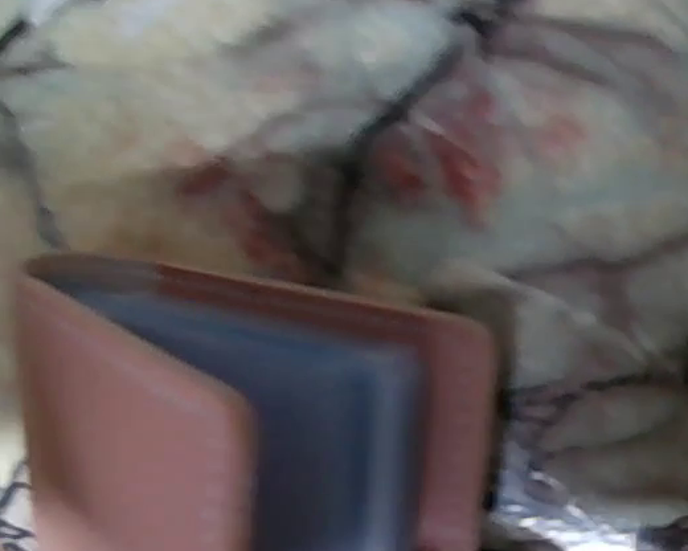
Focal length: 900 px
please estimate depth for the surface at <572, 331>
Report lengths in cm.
Somewhere near 11.6 cm.

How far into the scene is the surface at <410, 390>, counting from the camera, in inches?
The depth is 4.5 in.

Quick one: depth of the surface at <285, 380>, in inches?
4.3 in, roughly.

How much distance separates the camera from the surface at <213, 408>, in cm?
It's about 9.5 cm away.

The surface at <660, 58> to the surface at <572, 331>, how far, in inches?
They're about 1.5 in apart.

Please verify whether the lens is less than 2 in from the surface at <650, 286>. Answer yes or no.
No

